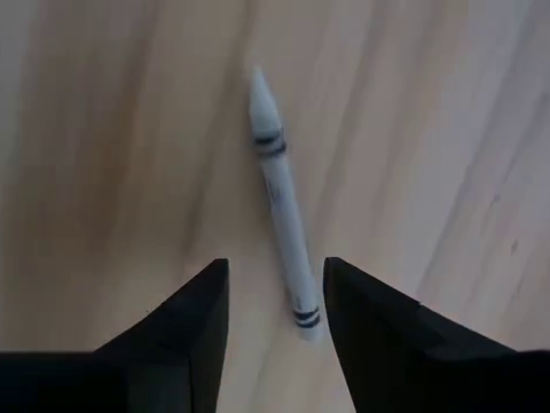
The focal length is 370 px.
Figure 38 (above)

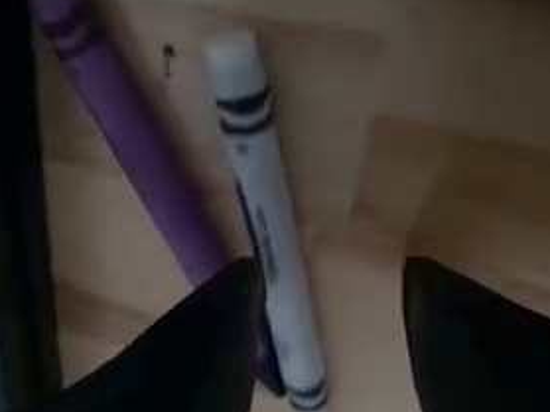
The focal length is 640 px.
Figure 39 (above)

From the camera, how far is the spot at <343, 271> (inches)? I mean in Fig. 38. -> 3.7 in
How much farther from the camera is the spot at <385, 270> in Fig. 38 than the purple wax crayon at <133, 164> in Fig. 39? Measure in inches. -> 1.3 in
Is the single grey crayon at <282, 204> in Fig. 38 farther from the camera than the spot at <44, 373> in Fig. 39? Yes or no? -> no
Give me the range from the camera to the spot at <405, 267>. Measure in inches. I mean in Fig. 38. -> 5.7 in
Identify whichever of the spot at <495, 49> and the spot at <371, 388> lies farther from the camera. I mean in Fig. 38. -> the spot at <495, 49>
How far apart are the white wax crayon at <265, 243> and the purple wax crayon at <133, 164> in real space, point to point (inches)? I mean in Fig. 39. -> 1.0 in
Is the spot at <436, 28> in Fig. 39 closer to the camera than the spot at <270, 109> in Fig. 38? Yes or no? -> yes
